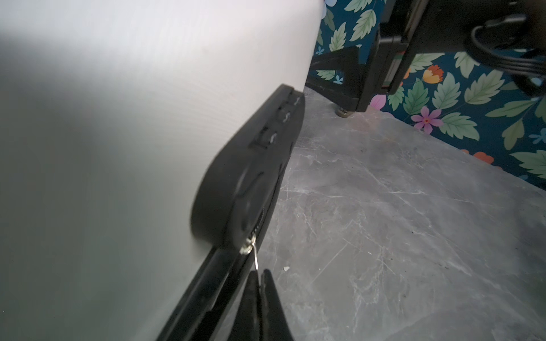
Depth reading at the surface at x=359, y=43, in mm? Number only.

498

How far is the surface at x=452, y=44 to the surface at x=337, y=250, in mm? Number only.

191

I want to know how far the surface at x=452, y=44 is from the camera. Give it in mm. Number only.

134

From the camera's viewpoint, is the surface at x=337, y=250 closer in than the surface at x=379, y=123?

yes

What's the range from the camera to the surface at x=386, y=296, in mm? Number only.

187

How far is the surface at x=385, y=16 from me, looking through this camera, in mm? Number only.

136

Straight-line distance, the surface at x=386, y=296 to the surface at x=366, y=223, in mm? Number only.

78

